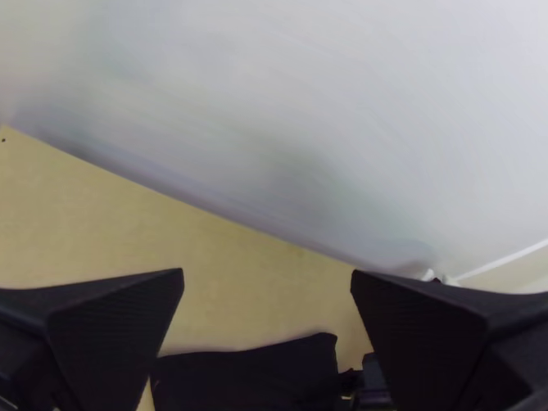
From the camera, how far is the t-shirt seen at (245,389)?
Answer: 0.362 metres
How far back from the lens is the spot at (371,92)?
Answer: 0.340 metres
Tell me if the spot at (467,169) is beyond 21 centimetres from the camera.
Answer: yep
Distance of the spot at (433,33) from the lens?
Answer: 0.248 metres
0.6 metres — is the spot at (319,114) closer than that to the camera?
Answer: yep
